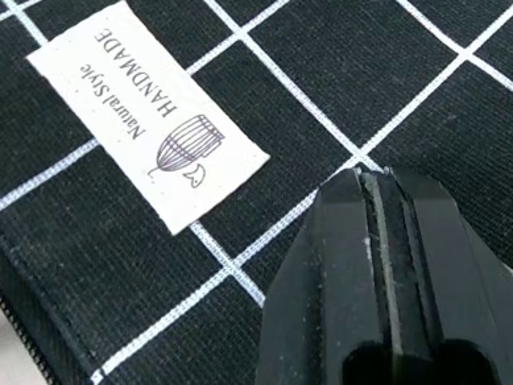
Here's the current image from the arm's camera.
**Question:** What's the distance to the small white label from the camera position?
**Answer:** Seen from the camera, the small white label lies at a depth of 4.3 in.

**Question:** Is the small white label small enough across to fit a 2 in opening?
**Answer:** yes

